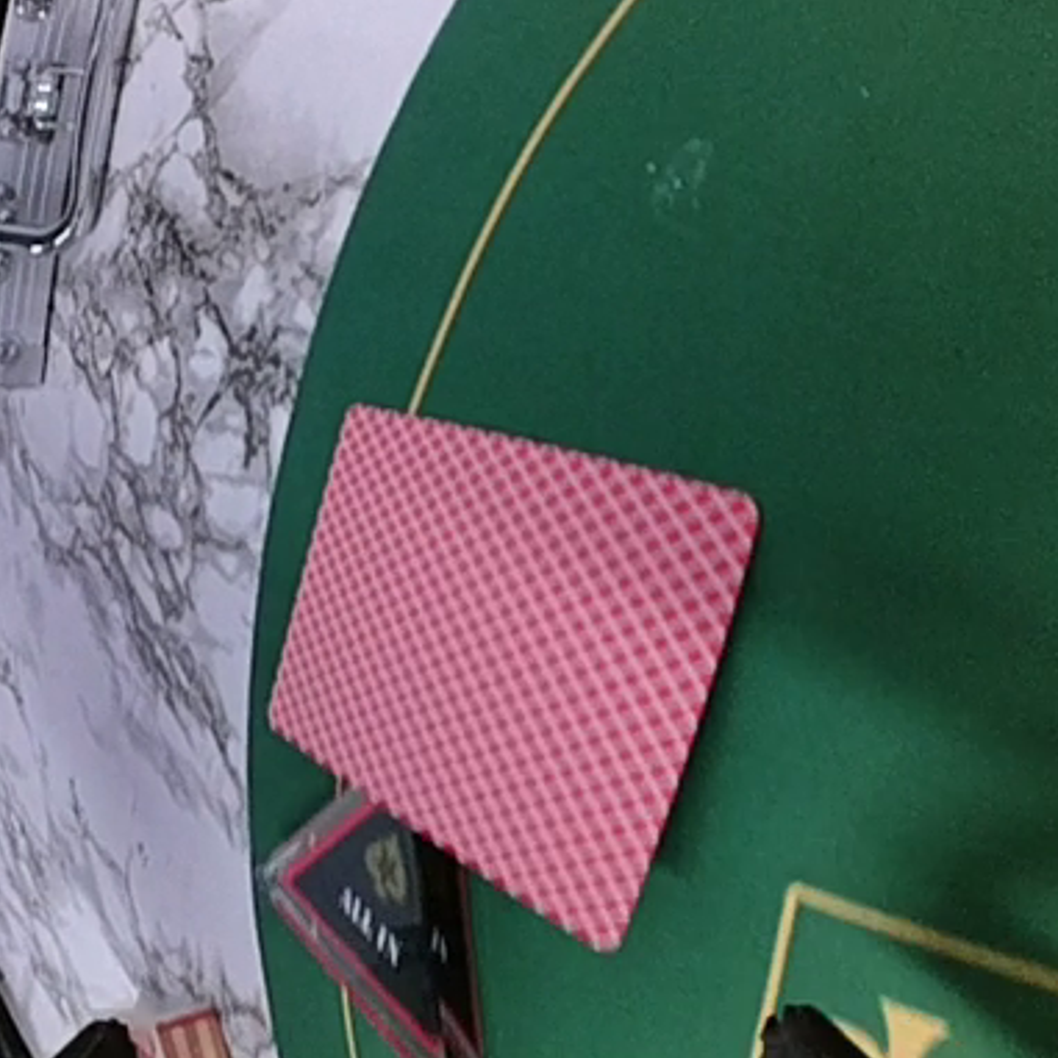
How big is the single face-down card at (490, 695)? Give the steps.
Actual span ~ 6.4 cm
Edge pixels: (447, 850), (560, 447)
Apparent span = sqrt((560 - 447)**2 + (850 - 447)**2) = 419 px
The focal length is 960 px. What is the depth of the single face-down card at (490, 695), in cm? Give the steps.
Depth = focal length * actual span / apparent span = 960 * 6.4 / 419 = 14.7 cm
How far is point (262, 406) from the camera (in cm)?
20.6
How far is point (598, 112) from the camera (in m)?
0.127
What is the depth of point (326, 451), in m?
0.185
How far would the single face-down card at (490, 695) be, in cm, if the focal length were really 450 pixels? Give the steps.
Depth = focal length * actual span / apparent span = 450 * 6.4 / 419 = 6.9 cm
